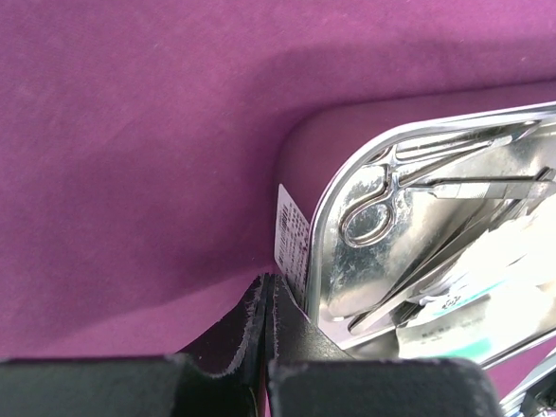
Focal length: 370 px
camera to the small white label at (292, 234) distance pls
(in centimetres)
12.3
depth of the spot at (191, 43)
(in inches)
4.2
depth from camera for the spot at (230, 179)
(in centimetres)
13.2
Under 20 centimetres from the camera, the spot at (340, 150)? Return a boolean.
True
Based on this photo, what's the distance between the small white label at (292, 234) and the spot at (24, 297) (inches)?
3.6
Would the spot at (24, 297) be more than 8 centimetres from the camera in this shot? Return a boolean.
True
